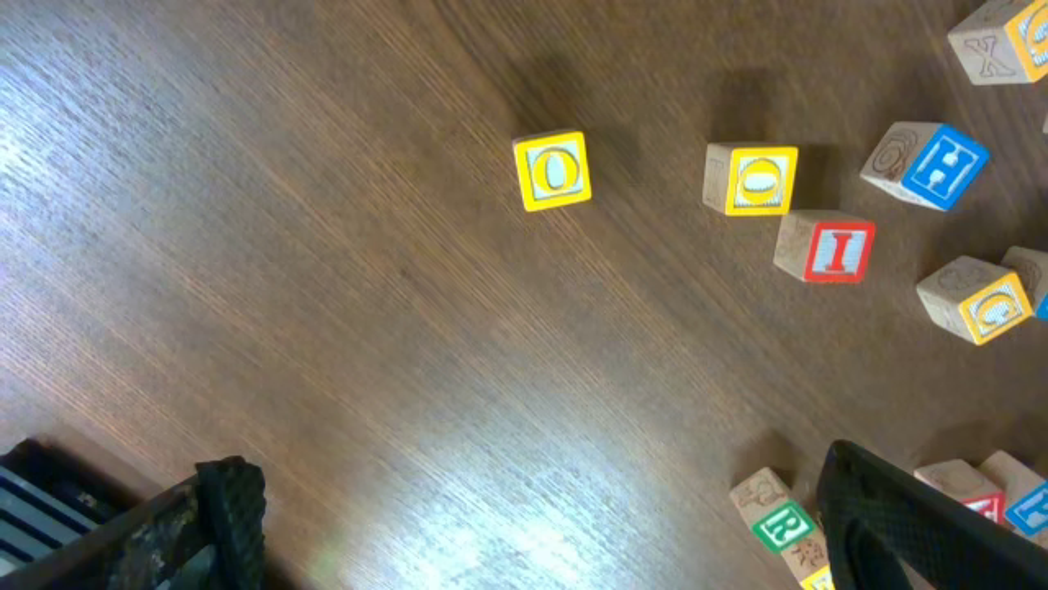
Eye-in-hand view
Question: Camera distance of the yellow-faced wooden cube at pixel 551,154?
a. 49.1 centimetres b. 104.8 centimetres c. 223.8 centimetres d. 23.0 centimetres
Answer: d. 23.0 centimetres

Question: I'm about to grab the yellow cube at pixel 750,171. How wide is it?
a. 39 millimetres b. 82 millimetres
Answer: a. 39 millimetres

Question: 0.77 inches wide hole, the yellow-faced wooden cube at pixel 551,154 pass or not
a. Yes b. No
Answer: b. No

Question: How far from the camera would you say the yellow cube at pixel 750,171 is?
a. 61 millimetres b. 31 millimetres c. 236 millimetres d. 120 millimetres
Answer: c. 236 millimetres

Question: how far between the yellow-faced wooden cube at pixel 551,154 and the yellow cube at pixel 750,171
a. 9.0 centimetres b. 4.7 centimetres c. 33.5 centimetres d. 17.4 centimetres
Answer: a. 9.0 centimetres

